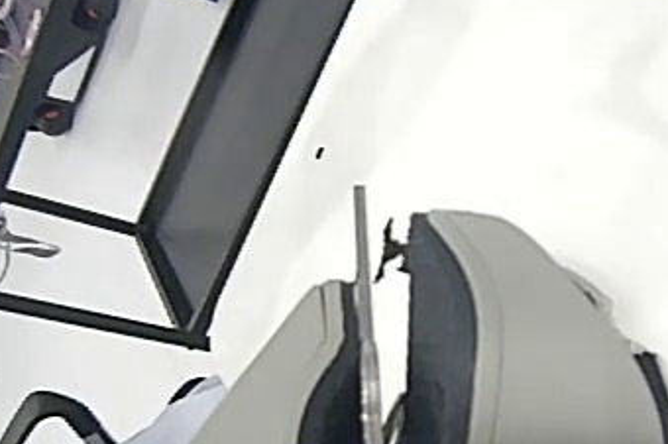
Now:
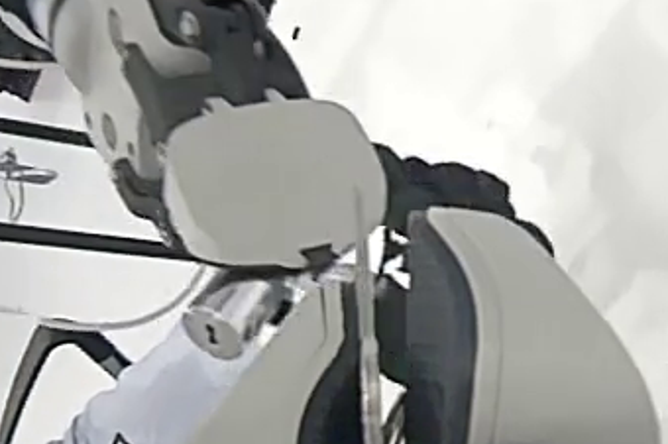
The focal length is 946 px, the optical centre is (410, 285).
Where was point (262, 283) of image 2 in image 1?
hidden
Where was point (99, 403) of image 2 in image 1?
out of view
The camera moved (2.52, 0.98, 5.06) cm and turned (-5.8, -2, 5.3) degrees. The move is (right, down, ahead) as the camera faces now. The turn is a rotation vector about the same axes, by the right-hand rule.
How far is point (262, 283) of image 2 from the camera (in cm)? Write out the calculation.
Match in image 1: hidden, so can't triangulate
Depth ≈ 24.1 cm
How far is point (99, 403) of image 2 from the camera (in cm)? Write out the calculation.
Match in image 1: out of view, so can't triangulate
Depth ≈ 105.6 cm
